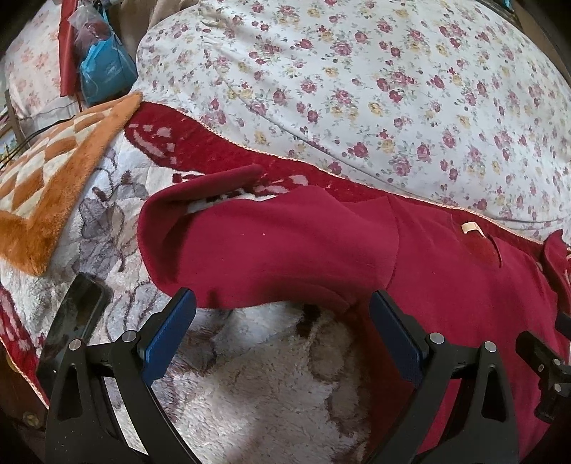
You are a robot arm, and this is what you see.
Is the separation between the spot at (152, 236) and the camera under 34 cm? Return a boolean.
True

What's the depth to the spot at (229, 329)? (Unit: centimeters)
14.5 cm

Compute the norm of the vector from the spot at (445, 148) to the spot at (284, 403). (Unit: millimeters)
404 mm

